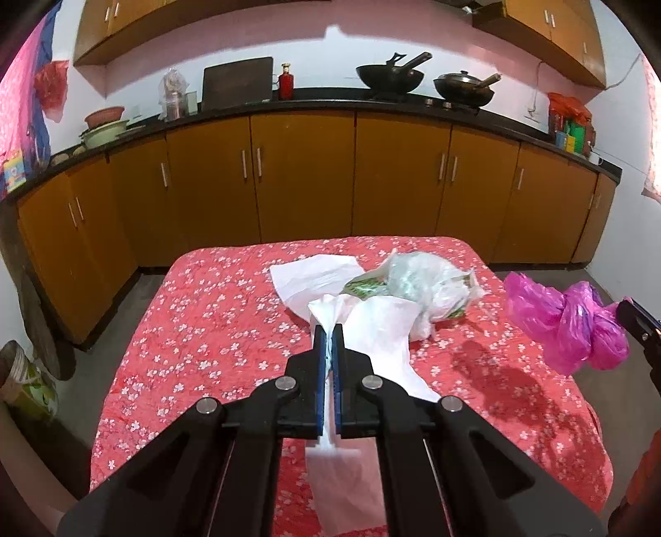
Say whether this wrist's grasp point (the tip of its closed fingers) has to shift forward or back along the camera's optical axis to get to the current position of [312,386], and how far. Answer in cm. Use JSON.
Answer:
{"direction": "back", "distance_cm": 5.3}

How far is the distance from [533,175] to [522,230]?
0.306 meters

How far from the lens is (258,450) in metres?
0.047

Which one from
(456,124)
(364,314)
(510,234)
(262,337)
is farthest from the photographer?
(510,234)

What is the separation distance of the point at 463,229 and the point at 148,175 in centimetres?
144.3

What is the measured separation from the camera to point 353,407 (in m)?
0.069

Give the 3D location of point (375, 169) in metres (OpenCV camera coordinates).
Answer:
(0.172, -0.374, 0.903)

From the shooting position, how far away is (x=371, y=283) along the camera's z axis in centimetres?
24.9

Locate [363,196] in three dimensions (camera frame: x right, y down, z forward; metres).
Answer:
(0.131, -0.283, 0.962)

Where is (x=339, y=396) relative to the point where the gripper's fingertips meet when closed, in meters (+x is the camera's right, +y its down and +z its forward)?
(0.003, 0.006, -0.056)

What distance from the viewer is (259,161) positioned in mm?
867

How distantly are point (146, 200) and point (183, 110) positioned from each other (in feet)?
1.836

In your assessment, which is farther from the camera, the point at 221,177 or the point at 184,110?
the point at 184,110

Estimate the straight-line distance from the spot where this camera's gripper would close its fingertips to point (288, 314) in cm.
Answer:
17.9

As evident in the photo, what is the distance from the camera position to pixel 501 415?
17.6 cm

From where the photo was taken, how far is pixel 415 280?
0.237 meters

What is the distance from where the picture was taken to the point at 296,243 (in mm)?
429

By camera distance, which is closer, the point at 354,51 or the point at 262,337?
the point at 262,337

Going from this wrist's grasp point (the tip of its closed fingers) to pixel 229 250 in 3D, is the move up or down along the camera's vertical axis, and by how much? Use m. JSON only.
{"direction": "up", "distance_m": 0.066}

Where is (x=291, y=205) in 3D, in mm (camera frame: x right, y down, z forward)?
(-150, -249, 974)

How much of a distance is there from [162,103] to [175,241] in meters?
0.793

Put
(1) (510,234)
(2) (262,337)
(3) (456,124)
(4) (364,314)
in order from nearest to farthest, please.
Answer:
(4) (364,314) < (2) (262,337) < (3) (456,124) < (1) (510,234)

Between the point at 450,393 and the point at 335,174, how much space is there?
855mm

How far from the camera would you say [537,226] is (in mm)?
1032

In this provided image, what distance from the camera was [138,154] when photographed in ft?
2.590

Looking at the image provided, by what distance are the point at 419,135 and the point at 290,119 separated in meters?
0.478

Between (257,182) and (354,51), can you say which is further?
(354,51)
